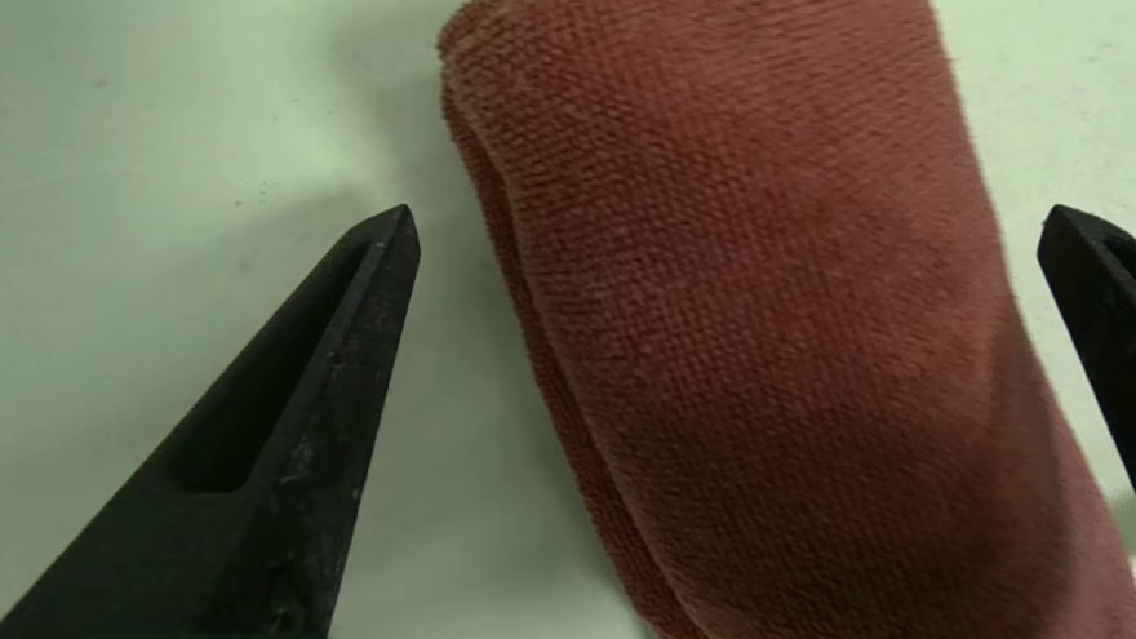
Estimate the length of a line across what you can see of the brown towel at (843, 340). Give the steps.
Real span ≈ 7.2 cm
Endpoints: (561, 440), (1007, 282)
Span in the image = sqrt((1007 - 561)^2 + (440 - 282)^2) = 473 px
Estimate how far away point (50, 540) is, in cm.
13.2
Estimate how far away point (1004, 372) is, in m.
0.104
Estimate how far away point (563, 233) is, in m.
0.091
